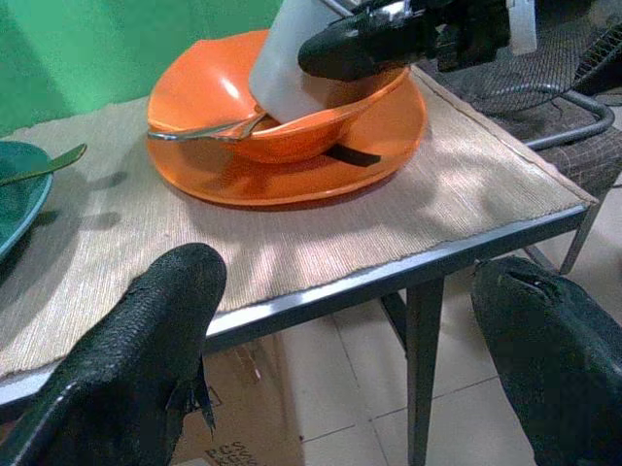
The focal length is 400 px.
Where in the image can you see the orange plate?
[389,116]

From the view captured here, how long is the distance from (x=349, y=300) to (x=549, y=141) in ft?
1.97

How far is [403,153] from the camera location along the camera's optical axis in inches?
9.80

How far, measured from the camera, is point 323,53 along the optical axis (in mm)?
200

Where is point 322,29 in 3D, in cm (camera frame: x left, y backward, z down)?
(-0.6, -21.4, -11.3)

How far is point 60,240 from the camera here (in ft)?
0.89

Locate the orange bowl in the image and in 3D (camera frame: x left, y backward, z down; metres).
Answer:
(223,101), at (0.070, -0.312, -0.106)

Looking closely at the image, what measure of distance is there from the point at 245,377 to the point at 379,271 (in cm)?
31.2

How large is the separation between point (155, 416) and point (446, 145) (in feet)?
0.85

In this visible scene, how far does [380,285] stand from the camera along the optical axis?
0.21m

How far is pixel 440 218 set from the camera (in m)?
0.23

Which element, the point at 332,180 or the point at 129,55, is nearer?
the point at 332,180

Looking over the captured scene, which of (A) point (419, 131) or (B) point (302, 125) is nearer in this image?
(B) point (302, 125)

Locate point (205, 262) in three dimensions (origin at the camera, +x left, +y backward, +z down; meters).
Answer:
(0.024, -0.090, 0.006)

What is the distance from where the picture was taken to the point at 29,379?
0.20 meters

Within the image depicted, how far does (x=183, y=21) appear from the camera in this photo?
391 mm

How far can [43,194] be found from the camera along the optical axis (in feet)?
0.81

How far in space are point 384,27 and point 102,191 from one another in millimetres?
241
